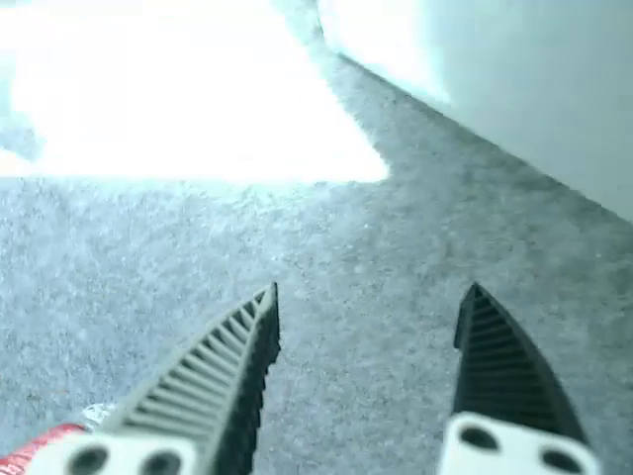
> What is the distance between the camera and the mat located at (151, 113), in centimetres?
27.8
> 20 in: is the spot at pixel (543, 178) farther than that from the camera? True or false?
False.
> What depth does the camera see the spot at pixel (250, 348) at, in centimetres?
10.3
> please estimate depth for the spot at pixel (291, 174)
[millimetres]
255
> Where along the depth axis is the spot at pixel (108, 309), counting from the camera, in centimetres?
30.3
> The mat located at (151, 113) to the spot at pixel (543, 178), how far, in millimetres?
226
